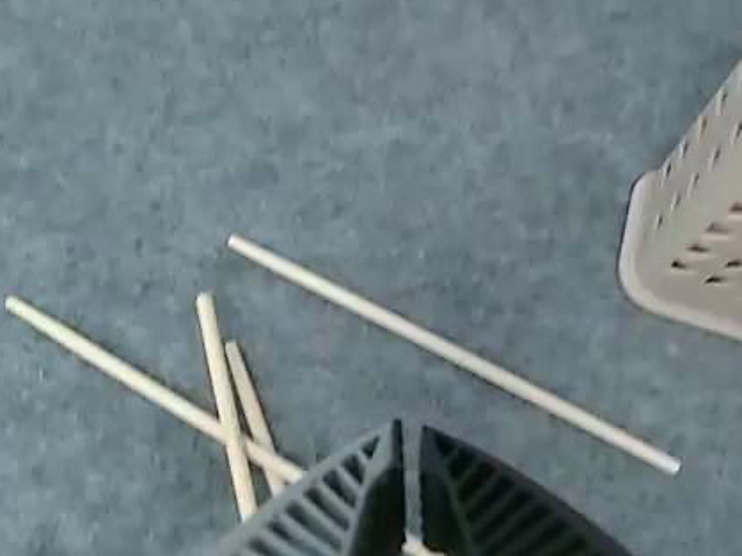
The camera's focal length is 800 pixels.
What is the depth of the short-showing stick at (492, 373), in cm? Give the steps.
Actual size ≈ 19.6 cm
Edges: (229, 239), (678, 468)
Size in pixels = √((678 − 229)² + (468 − 239)²) = 504 px
Depth = focal length × actual size ÷ size in pixels = 800 × 19.6 ÷ 504 = 31.1 cm
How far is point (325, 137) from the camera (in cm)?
34.4
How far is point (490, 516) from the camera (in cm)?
10.9
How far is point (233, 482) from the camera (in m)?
0.278
